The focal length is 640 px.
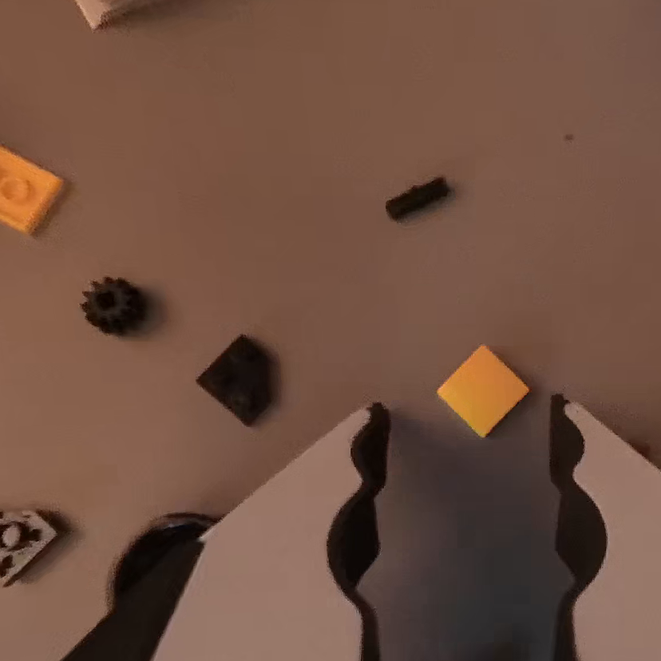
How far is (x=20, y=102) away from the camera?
0.199m

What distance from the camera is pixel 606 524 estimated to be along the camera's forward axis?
0.085 meters

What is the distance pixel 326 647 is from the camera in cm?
7.2

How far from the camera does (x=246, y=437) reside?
0.161 metres

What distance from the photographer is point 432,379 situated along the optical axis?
0.159m

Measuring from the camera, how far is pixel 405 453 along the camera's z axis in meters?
0.154

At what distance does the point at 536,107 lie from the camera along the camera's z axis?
181mm
